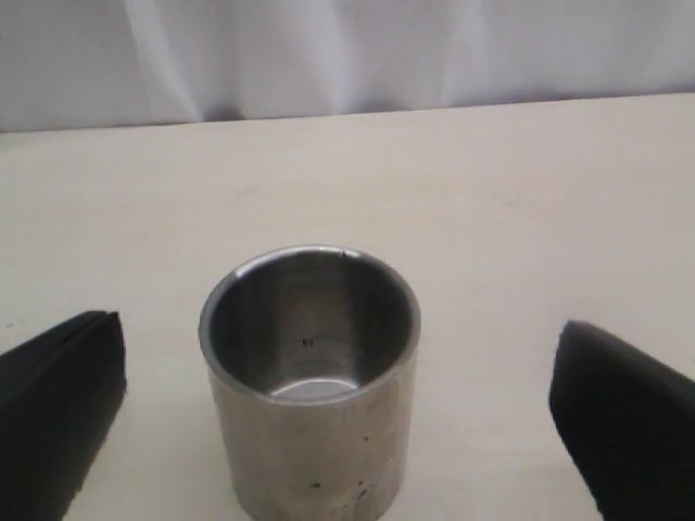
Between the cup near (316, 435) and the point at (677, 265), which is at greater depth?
the point at (677, 265)

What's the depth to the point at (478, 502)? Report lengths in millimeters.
Roughly 200 millimeters from the viewpoint.

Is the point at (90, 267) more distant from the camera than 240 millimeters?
Yep.

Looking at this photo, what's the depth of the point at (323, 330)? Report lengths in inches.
About 8.7 inches from the camera.

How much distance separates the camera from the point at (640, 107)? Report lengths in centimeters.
Its depth is about 49.0 centimeters.

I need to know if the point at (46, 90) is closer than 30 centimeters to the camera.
Nope.

